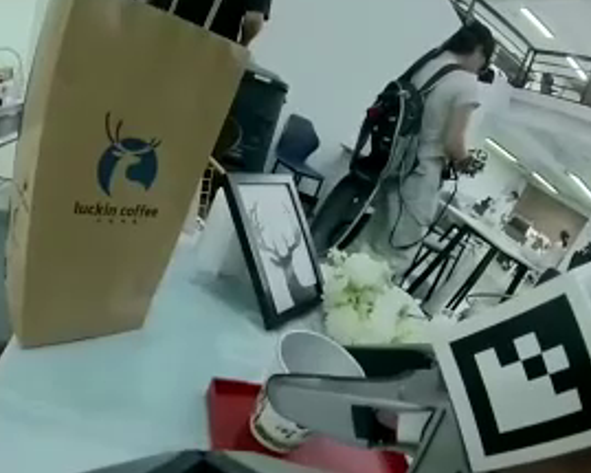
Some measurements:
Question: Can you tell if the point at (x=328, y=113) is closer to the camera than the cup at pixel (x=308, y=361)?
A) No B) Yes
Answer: A) No

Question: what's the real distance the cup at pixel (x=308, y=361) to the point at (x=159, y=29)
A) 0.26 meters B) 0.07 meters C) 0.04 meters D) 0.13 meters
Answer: A) 0.26 meters

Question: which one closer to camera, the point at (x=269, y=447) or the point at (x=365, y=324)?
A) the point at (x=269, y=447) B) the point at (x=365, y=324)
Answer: A) the point at (x=269, y=447)

